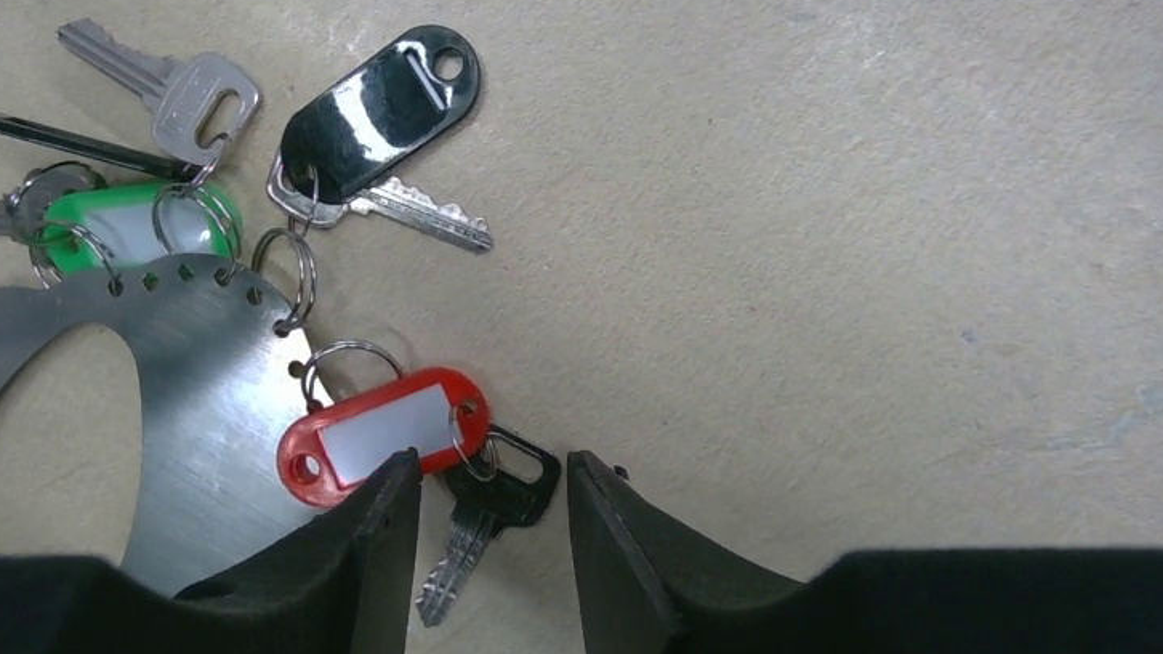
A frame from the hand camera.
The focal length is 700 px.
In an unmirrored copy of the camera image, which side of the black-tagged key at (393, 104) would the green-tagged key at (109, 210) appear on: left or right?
left
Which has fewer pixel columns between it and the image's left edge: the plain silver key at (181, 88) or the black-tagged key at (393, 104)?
the plain silver key
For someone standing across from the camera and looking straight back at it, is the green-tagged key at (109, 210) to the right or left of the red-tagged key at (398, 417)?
right
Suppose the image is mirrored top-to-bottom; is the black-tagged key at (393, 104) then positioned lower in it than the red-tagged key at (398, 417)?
yes
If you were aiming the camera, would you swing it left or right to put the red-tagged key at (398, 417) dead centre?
left
